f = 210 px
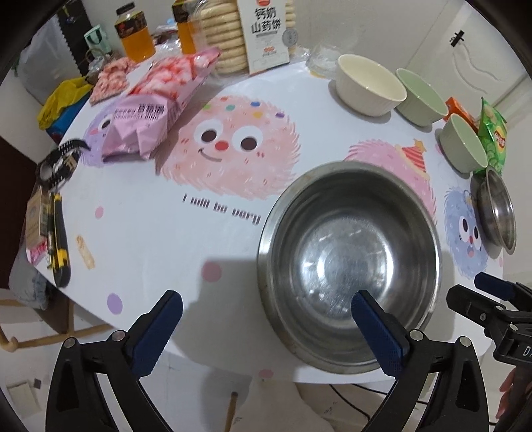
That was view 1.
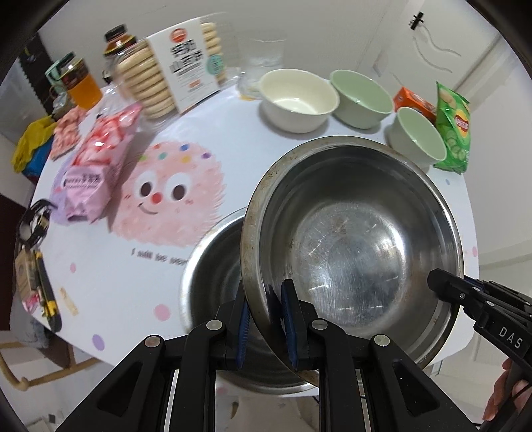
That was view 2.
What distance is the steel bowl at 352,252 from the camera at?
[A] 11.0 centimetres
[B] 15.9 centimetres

[B]

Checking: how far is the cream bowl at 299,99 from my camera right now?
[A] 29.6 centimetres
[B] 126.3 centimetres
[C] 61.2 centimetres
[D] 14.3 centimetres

[A]

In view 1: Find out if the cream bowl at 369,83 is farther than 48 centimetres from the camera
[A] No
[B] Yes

[A]

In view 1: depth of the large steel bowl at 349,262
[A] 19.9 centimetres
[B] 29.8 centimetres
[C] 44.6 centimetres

[A]

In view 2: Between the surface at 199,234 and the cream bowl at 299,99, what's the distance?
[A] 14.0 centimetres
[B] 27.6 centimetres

[B]

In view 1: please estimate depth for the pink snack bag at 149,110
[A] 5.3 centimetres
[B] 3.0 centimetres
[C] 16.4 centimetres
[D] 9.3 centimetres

[C]

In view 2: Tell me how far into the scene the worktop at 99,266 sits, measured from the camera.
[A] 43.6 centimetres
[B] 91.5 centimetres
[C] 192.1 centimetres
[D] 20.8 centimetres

[D]

